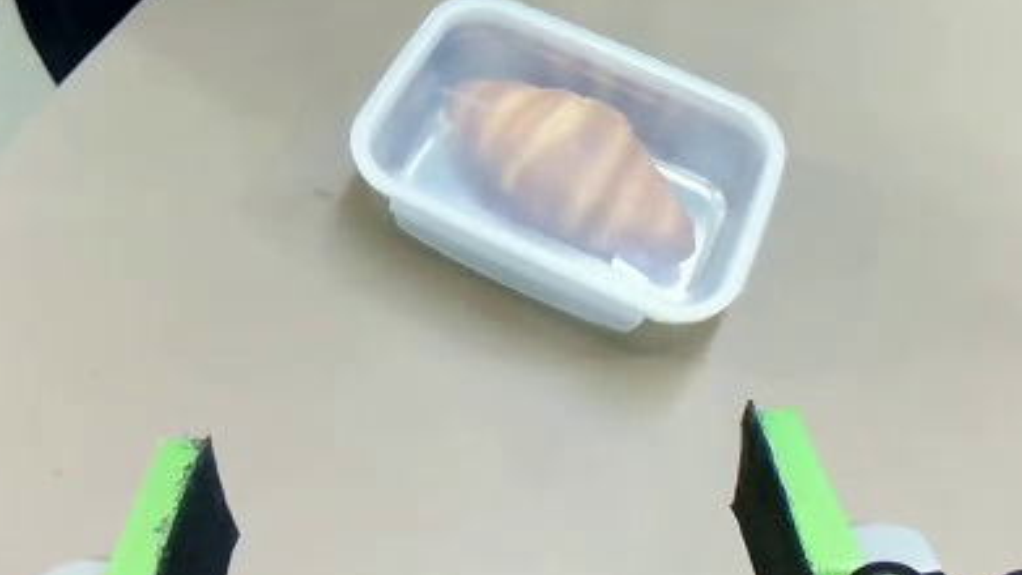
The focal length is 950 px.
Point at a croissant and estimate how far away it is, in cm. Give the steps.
Pixel: (560, 155)
Edge pixels: (449, 114), (689, 217)
Apparent size = sqrt((689 - 449)^2 + (217 - 114)^2) = 261 px
True size: about 13.5 cm
Depth = focal length * true size / apparent size = 950 * 13.5 / 261 = 49.1 cm
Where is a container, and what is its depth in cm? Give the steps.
Pixel: (712, 142)
Edge pixels: (377, 83), (755, 249)
Apparent size = sqrt((755 - 377)^2 + (249 - 83)^2) = 413 px
True size: about 19.7 cm
Depth = focal length * true size / apparent size = 950 * 19.7 / 413 = 45.3 cm
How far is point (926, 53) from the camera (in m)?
0.572
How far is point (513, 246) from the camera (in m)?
0.418
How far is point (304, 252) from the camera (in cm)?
46.1
